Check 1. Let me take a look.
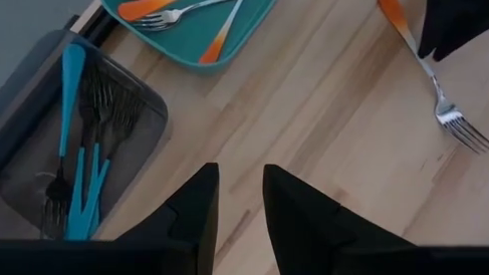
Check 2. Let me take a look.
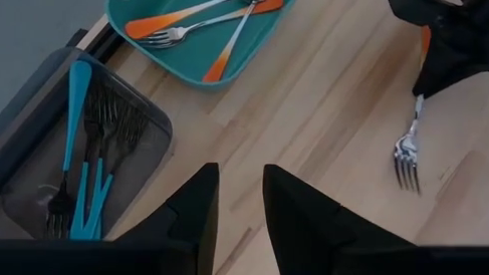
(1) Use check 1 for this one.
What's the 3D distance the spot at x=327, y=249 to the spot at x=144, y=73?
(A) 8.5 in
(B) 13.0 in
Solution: (B)
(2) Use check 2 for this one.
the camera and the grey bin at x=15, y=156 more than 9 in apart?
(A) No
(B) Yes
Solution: (B)
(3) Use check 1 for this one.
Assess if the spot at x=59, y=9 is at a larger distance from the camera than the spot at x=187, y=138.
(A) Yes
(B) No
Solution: (A)
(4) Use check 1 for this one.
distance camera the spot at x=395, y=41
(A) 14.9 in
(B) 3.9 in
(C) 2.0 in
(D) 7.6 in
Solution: (A)
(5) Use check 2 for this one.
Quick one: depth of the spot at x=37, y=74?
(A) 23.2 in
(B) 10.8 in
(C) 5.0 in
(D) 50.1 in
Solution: (B)
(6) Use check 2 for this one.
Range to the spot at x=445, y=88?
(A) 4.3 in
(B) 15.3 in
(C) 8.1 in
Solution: (B)
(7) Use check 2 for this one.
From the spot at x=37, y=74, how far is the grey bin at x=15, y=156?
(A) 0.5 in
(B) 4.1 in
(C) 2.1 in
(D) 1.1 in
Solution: (B)
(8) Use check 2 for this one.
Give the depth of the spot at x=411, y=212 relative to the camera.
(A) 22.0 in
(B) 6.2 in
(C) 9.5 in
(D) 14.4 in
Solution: (D)
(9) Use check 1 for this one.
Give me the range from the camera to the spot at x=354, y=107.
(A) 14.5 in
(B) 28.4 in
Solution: (A)
